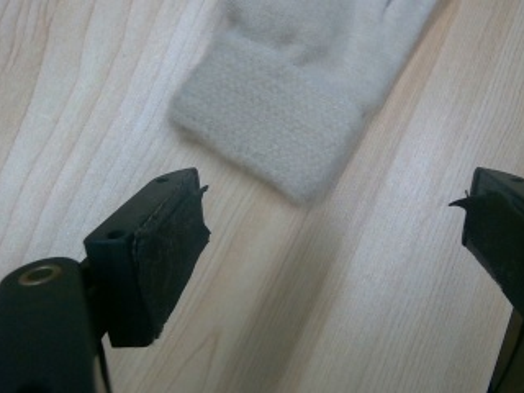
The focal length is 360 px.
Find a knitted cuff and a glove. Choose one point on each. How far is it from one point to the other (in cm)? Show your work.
Knitted cuff: at (261, 110), depth ≈ 15.4 cm
Glove: at (280, 94), depth ≈ 15.6 cm
Offset in the image plane ≈ 1.1 cm
Depth offset = 15.6 − 15.4 = 0.2 cm
Distance = √(offset in the image plane² + depth offset²) = √(1.1² + 0.2²) = 1.1 cm
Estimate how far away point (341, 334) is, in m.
0.159
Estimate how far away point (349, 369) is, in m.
0.157
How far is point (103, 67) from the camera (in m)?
0.164
